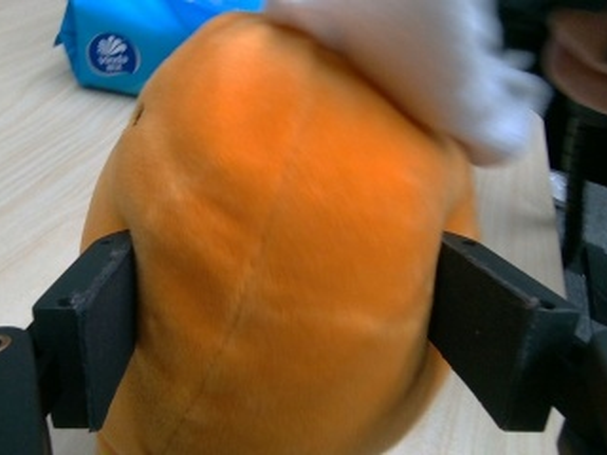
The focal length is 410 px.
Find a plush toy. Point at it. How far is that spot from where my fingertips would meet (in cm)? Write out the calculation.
Where the fingertips would meet: at (279, 255), depth ≈ 11.4 cm
Plush toy: at (285, 184), depth ≈ 7.2 cm
Forward = object depth − fingertip depth = 7.2 − 11.4 = -4.2 cm
Right of the fingertips ≈ -0.2 cm
Down from the fingertips ≈ -1.5 cm
Straight-line distance = √(forward² + right² + down²) = √((-4.2)² + (-0.2)² + (-1.5)²) = 4.5 cm
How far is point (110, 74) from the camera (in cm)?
28.2
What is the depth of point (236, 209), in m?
0.072
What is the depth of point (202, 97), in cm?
7.7
